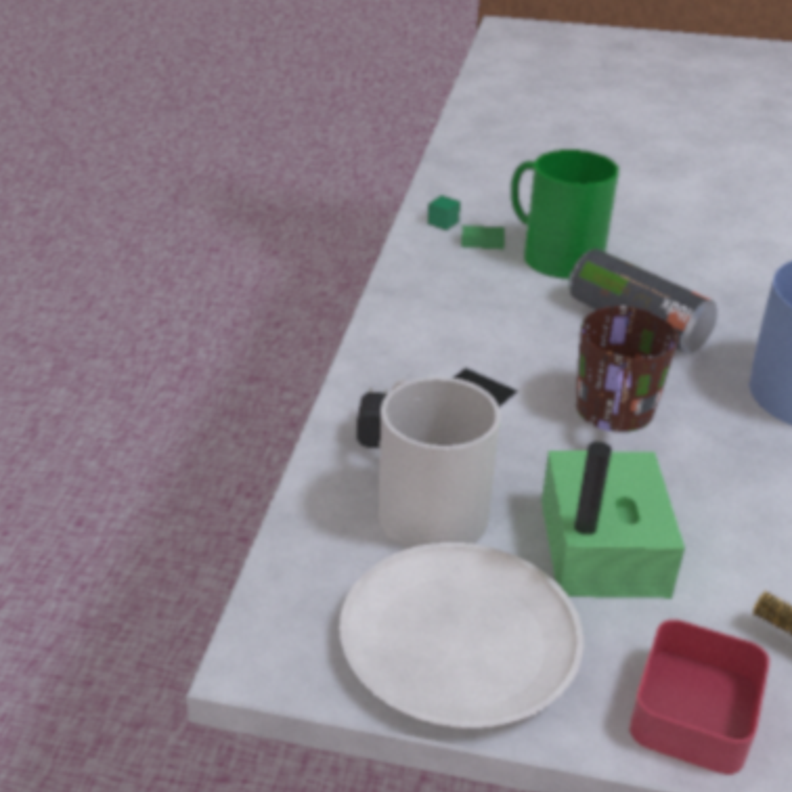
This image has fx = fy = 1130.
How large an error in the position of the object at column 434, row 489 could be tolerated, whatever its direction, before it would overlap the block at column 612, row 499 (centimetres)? 4 centimeters
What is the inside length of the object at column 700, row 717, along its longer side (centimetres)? 8 centimeters
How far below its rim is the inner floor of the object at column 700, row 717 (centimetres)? 3 centimeters
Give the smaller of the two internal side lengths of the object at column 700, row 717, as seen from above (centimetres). 7 centimeters
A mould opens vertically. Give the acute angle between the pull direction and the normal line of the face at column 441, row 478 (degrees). 90 deg
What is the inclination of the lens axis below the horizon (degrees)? 36 deg
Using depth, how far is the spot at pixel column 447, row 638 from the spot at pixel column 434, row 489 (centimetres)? 10 centimeters
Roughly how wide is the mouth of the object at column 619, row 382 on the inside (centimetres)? 8 centimeters
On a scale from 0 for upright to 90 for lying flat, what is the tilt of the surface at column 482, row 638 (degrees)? 90 deg
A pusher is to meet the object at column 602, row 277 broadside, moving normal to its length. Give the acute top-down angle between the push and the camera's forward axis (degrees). 45 deg
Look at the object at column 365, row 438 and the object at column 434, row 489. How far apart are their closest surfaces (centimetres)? 1 centimeter
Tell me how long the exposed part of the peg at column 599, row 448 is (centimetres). 7 centimeters
